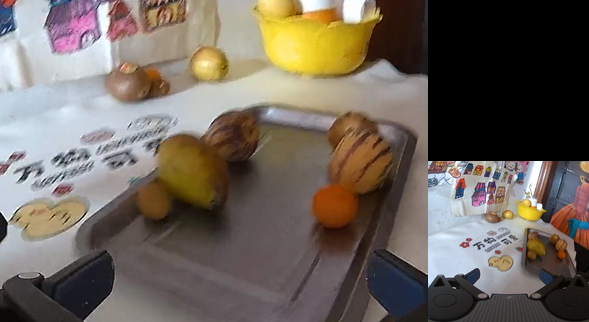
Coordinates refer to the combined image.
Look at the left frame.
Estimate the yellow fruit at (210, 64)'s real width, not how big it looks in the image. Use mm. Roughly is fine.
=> 58
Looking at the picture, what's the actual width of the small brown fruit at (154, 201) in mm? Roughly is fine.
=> 26
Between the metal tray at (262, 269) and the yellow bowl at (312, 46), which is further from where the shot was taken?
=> yellow bowl
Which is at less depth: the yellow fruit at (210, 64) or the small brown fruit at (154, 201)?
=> small brown fruit
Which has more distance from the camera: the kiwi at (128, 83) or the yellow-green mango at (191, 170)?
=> kiwi
